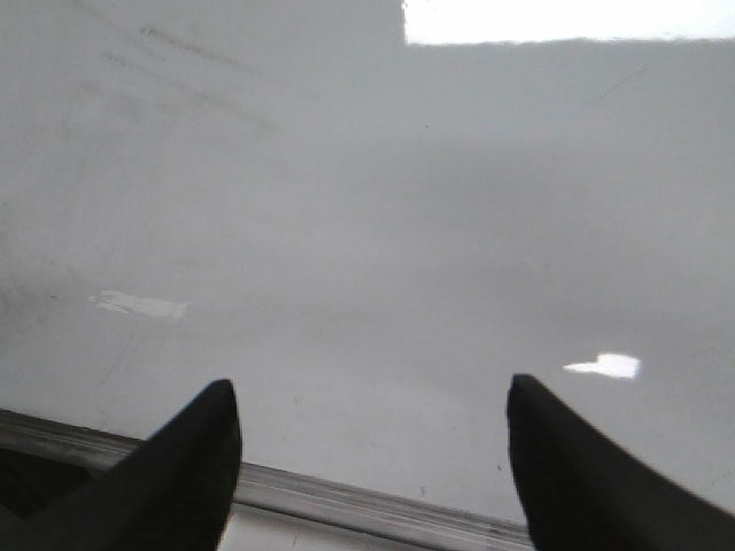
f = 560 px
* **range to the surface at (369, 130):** 28 centimetres
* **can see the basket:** nope
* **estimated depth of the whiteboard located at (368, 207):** 28 centimetres
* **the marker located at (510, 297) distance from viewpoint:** no marker visible
